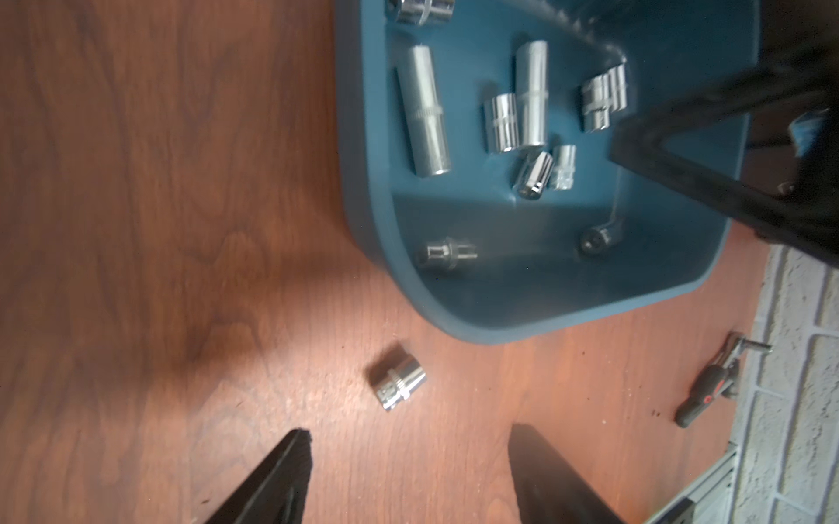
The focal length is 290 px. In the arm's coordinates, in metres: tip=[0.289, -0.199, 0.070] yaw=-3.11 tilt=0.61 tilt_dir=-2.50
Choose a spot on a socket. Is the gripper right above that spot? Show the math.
Socket: at (399, 380)
Spot straight below the gripper: (356, 361)
Gap right in the picture ≈ 0.017 m
Gap up in the picture ≈ -0.008 m
Picture right, in the arm's axes = (cos(yaw), sin(yaw)) = (cos(-3.11), sin(-3.11)) = (-1.000, -0.032)
Picture up, in the arm's axes = (-sin(yaw), cos(yaw)) = (0.032, -1.000)
Move = gap right × picture right + gap up × picture up = 0.017 × (-1.000, -0.032) + (-0.008) × (0.032, -1.000) = (-0.017, 0.007) m
New position = tip + move = (0.289, -0.199) + (-0.017, 0.007) = (0.272, -0.192) m
Length of the move = √((-0.017)² + 0.007²) = 0.018 m
Lined up (within 0.02 m)? 0.018 < 0.02, so yes
